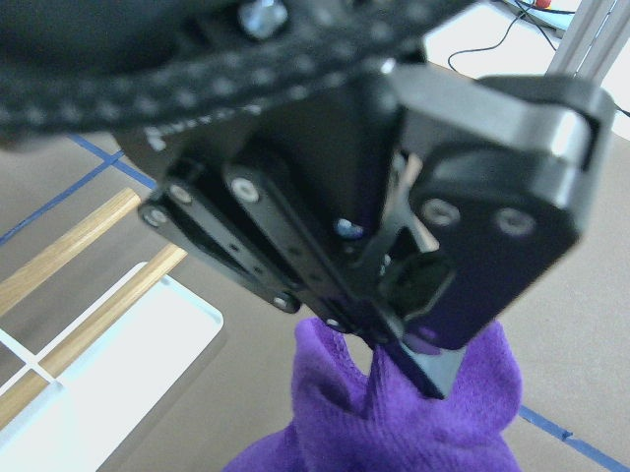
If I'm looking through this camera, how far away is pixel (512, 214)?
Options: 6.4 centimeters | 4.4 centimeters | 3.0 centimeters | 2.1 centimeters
6.4 centimeters
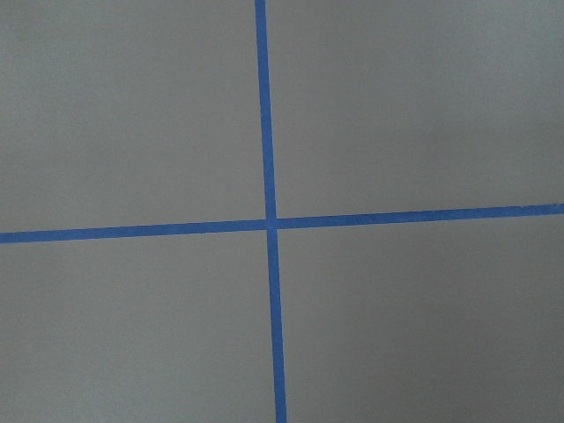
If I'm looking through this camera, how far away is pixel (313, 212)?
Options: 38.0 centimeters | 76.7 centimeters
38.0 centimeters
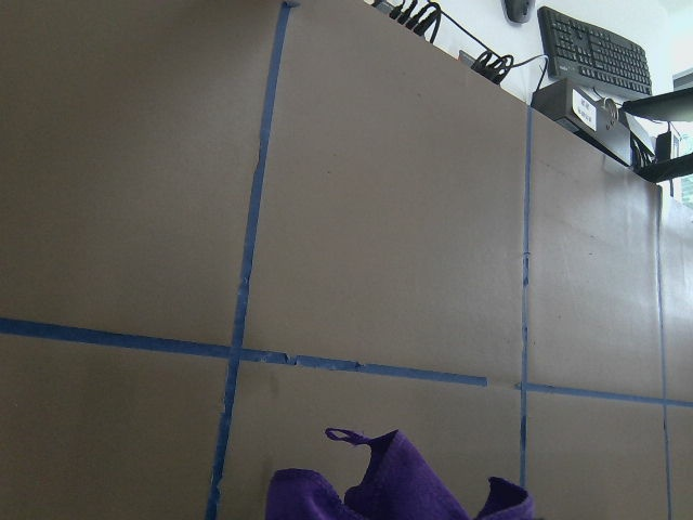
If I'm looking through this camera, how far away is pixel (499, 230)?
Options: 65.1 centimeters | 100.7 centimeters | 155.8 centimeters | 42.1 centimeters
65.1 centimeters
